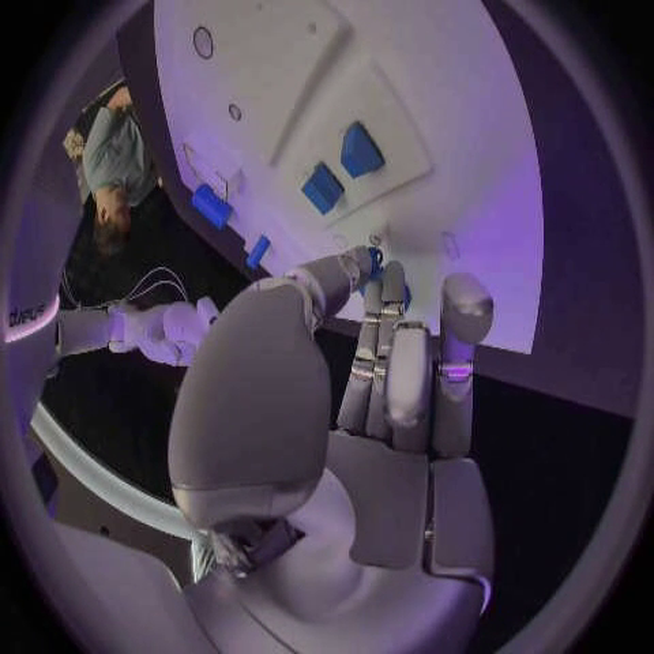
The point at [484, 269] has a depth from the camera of 10.4 centimeters.
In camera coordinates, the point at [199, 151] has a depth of 13.1 centimeters.
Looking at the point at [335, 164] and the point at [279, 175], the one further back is the point at [279, 175].
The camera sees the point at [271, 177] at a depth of 15.0 centimeters.
